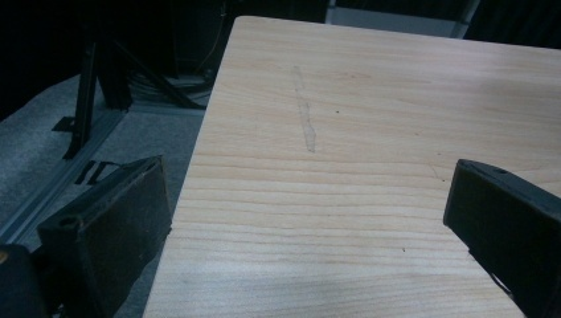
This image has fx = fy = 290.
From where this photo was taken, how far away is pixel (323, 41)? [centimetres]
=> 40.5
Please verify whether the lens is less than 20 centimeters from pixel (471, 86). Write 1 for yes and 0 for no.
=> 0
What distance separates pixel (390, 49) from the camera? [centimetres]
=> 41.5
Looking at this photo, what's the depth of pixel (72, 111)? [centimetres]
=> 119.2
